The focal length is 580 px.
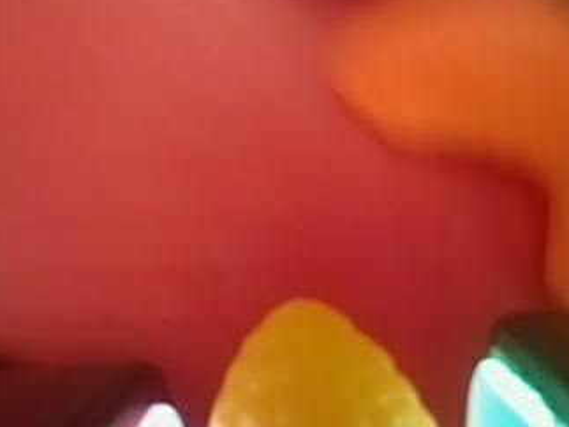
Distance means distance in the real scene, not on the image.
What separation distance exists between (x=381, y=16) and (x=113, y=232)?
0.05 metres

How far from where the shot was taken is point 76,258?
0.320 feet

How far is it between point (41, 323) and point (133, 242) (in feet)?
0.07

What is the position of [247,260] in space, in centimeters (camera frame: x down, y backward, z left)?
(0.8, -9.6, 0.6)

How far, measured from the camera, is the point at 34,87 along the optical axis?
9.2cm

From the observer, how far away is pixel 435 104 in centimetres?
8.7

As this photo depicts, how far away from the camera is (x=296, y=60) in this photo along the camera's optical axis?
90 mm

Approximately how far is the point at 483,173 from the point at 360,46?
28 mm

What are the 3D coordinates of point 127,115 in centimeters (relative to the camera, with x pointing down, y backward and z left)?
(-1.5, -9.2, 2.5)

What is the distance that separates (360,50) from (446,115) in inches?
0.66

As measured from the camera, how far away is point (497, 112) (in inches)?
3.34

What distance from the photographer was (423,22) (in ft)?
0.28

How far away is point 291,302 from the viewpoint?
9.6 cm

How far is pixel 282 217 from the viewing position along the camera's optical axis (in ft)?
0.31

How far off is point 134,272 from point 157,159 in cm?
1.9

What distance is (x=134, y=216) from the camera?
9.6 cm

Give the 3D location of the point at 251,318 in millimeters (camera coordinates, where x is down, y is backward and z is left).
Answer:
(17, -97, 6)

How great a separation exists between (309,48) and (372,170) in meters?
0.02
